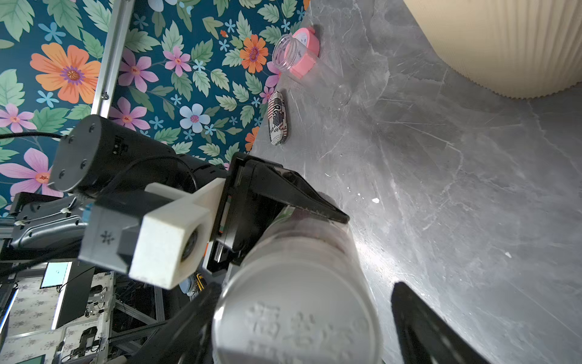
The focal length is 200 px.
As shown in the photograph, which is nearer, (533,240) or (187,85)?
(533,240)

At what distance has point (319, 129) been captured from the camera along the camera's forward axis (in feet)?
1.644

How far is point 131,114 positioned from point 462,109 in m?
0.763

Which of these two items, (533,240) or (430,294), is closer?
(533,240)

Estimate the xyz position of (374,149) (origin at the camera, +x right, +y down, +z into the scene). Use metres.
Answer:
(0.141, -0.050, 0.391)

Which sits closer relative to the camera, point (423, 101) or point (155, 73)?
point (423, 101)

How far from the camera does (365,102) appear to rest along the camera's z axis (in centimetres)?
42.2

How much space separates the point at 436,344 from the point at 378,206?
319mm

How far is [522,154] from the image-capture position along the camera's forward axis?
0.819 ft

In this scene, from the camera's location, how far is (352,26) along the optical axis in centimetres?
48.1

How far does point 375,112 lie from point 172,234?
397mm

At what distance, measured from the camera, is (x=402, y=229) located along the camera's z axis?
333 mm

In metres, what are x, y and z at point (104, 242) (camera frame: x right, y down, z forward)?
(-0.097, 0.030, 0.101)

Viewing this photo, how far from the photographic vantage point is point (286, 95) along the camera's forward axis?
24.67 inches

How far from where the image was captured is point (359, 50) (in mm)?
455

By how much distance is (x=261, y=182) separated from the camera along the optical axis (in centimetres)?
17.3

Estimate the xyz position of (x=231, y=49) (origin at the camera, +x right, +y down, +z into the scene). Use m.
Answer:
(-0.211, -0.363, 0.620)

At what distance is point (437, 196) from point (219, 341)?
0.331 m

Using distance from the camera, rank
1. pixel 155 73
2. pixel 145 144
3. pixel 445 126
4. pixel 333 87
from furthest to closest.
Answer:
pixel 155 73, pixel 333 87, pixel 445 126, pixel 145 144

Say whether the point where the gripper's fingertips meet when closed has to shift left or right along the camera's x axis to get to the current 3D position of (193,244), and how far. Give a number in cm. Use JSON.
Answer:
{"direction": "left", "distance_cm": 5.9}

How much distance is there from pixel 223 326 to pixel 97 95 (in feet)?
2.176

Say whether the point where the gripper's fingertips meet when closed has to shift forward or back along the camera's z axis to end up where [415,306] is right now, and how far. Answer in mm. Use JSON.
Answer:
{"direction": "back", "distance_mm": 19}

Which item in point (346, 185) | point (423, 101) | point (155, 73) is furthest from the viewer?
point (155, 73)

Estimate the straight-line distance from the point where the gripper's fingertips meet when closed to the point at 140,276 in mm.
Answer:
79

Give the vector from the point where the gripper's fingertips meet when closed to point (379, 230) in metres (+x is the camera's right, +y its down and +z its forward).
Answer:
(0.138, 0.036, 0.264)

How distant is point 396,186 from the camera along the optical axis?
0.350 m

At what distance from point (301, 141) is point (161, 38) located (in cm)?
44.0
